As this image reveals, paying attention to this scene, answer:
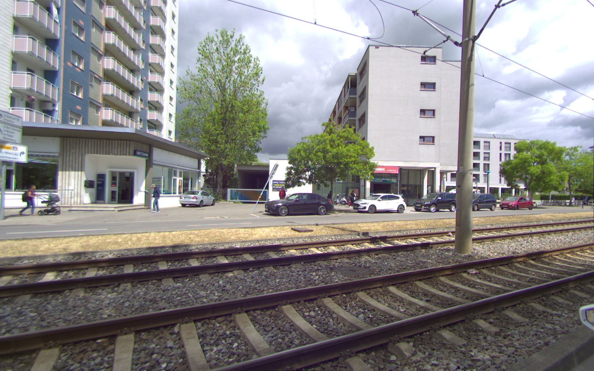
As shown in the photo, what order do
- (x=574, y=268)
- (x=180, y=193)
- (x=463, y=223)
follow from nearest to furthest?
(x=574, y=268) < (x=463, y=223) < (x=180, y=193)

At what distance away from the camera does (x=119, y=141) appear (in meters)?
19.7

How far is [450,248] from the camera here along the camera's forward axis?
313 inches

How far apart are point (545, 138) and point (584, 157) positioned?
8474mm

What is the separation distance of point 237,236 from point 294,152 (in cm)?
1350

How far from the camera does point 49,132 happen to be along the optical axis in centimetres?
1899

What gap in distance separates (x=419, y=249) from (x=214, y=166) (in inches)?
1439

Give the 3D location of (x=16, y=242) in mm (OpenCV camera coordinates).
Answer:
(-6759, 1270, 7292)

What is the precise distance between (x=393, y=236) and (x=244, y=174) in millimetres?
39211

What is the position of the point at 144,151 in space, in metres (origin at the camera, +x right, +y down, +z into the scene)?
(-10.74, -2.40, 21.08)

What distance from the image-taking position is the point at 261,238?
8.76 m

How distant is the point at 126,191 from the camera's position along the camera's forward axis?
25.2 m

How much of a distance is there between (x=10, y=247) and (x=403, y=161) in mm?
31477

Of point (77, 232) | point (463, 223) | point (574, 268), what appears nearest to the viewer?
point (574, 268)

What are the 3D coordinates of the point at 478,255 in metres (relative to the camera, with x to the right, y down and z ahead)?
(4.38, 1.60, 7.46)

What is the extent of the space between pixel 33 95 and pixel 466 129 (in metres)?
31.2

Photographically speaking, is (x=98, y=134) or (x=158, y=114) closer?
(x=98, y=134)

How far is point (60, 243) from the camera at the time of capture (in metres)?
7.22

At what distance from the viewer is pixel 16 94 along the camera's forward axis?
81.3ft

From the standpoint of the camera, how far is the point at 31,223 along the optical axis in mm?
12137

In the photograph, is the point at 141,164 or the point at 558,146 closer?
the point at 141,164

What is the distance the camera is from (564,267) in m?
6.51

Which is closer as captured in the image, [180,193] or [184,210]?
[184,210]
